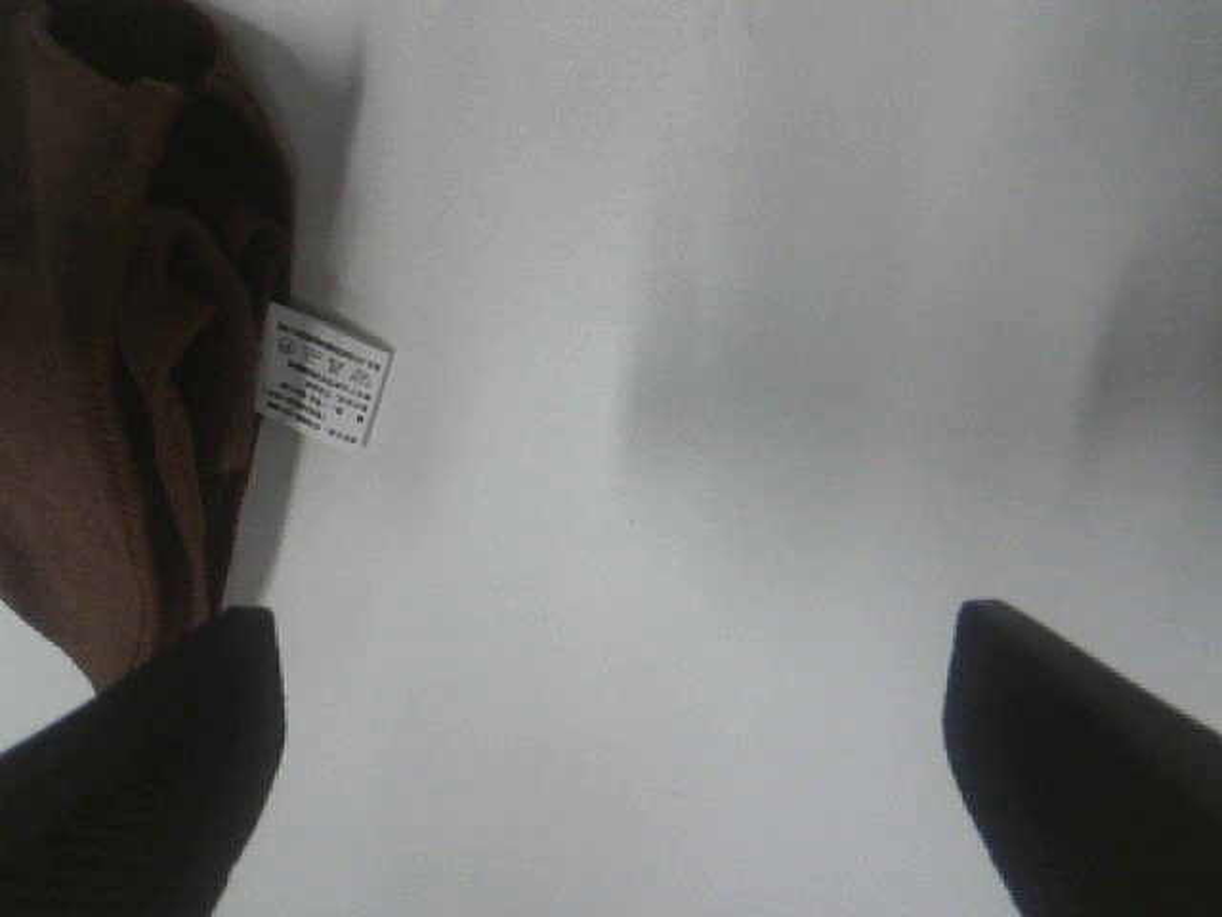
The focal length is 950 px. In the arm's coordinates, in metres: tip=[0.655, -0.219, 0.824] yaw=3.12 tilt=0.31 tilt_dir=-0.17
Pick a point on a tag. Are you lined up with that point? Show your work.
Tag: at (319, 377)
Where the gripper would land: (724, 463)
Gap right in the image ~ -0.090 m
Gap up in the image ~ 0.010 m
Image right, in the arm's axes = (cos(yaw), sin(yaw)) = (cos(3.12), sin(3.12)) = (-1.000, 0.022)
Image up, in the arm's axes = (-sin(yaw), cos(yaw)) = (-0.022, -1.000)
Move = gap right * image right + gap up * image up = -0.090 * (-1.000, 0.022) + 0.010 * (-0.022, -1.000) = (0.090, -0.012) m
New position = tip + move = (0.655, -0.219) + (0.090, -0.012) = (0.745, -0.231) m
Distance to move = sqrt(0.090**2 + (-0.012)**2) = 0.091 m
Lined up (within 0.02 m)? 0.091 >= 0.02, so no
